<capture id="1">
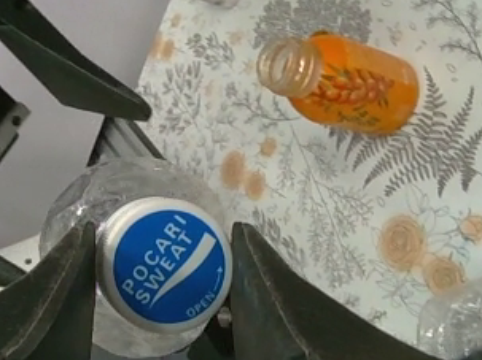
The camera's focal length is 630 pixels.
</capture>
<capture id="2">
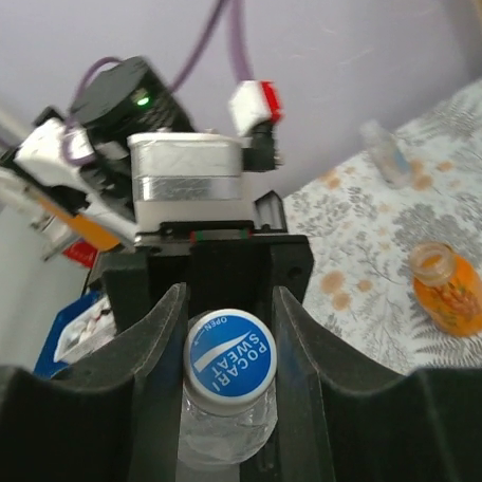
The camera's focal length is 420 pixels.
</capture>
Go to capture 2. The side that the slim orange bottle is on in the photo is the right.
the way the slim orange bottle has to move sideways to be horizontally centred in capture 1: left.
